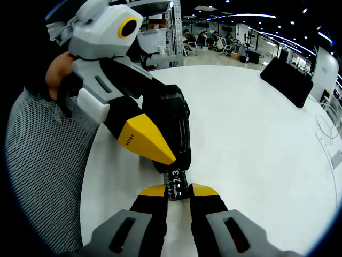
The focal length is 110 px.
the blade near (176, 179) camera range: 4.7 in
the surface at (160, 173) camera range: 5.3 in
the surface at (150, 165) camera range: 5.7 in
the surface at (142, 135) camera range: 3.1 in
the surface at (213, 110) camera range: 8.2 in
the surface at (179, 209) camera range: 4.1 in
